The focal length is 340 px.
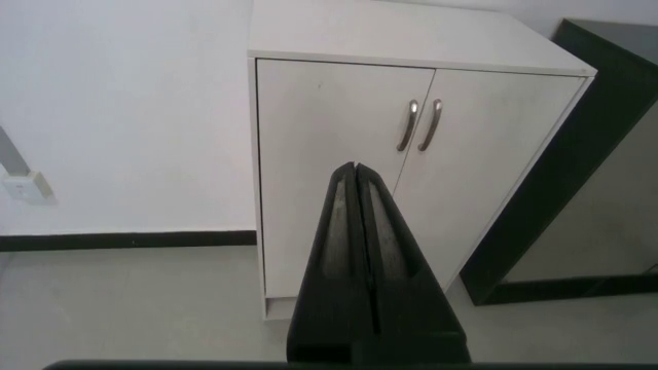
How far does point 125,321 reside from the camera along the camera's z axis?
870 millimetres

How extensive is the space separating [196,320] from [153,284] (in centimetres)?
17.1

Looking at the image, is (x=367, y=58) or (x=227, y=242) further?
(x=227, y=242)

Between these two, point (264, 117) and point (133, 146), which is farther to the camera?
point (133, 146)

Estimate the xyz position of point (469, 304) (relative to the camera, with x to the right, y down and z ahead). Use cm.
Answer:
(43.5, 35.1, 101.2)

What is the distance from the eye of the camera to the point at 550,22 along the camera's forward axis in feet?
2.291

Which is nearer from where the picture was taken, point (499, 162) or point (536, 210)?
point (499, 162)

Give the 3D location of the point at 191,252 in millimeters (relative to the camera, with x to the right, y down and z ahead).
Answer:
(-408, 193, 1020)

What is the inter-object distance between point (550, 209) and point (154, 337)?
39.23 inches

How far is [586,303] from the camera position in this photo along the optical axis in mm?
1062

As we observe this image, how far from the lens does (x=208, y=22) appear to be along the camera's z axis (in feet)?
2.036

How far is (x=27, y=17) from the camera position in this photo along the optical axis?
586 millimetres

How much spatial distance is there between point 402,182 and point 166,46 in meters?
0.515

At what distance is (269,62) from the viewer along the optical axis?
1.308ft

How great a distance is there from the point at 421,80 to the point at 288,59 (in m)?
0.180

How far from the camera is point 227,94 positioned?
0.720 meters

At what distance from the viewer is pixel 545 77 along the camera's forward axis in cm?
47.8

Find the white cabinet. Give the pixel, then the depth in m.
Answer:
(340, 134), 0.489 m
